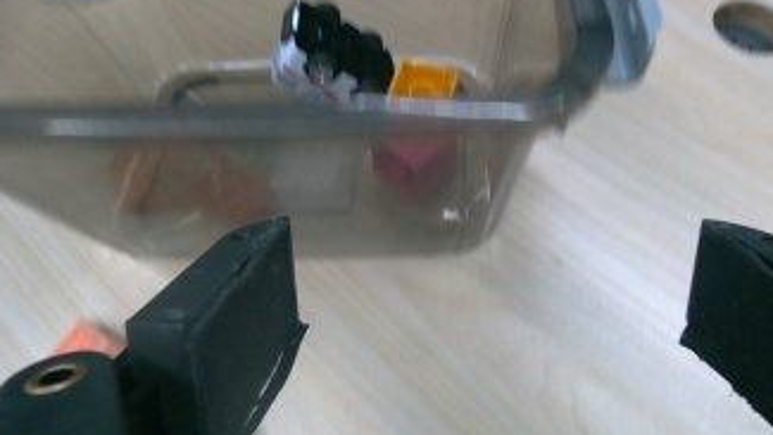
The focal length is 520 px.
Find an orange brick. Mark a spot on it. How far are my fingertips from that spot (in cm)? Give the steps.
Where the fingertips would meet: at (487, 241), depth ~ 11.2 cm
Orange brick: at (424, 79), depth ~ 27.6 cm
Ahead = object depth - fingertip depth = 27.6 - 11.2 = 16.4 cm
Right of the fingertips ~ -2.0 cm
Down from the fingertips ~ -7.7 cm
Distance = sqrt(ahead**2 + right**2 + down**2) = sqrt(16.4**2 + (-2.0)**2 + (-7.7)**2) = 18.2 cm
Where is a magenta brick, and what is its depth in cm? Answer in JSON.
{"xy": [410, 162], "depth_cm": 16.9}
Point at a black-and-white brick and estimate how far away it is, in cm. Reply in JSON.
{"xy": [331, 48], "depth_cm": 25.7}
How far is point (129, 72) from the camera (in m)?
0.292
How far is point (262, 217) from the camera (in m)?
0.208
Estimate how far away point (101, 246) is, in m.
0.258
